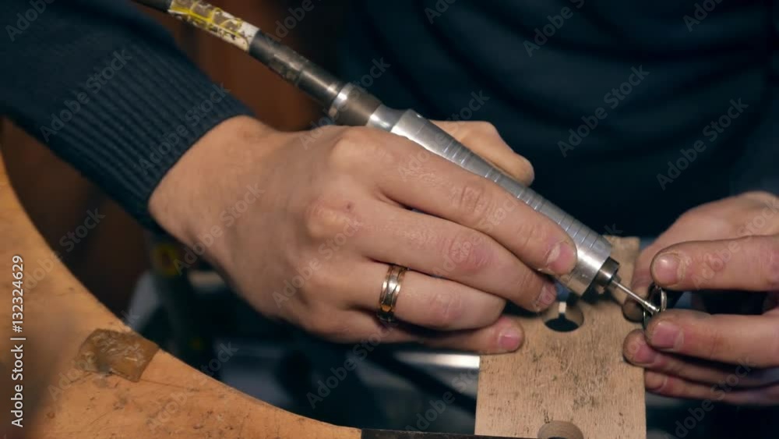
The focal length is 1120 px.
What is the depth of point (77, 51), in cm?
44.3
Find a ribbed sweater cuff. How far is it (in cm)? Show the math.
Position in the image: (137, 121)
Opposite edges: (70, 161), (207, 79)
Apparent size = √((207 - 70)² + (161 - 79)²) = 160 px
True size ≈ 6.4 cm
Depth = focal length · true size / apparent size = 1120 · 6.4 / 160 = 44.8 cm
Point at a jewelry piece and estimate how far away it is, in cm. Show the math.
Position in the image: (390, 292)
Opposite edges: (382, 321), (397, 265)
Apparent size = √((397 - 382)² + (321 - 265)²) = 58 px
True size ≈ 2.0 cm
Depth = focal length · true size / apparent size = 1120 · 2.0 / 58 = 38.6 cm
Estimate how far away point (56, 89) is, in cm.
44.2
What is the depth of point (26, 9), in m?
0.442
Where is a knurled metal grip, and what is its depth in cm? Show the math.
Position in the image: (479, 166)
Opposite edges: (381, 105), (615, 271)
Apparent size = √((615 - 381)² + (271 - 105)²) = 287 px
True size ≈ 10.1 cm
Depth = focal length · true size / apparent size = 1120 · 10.1 / 287 = 39.4 cm
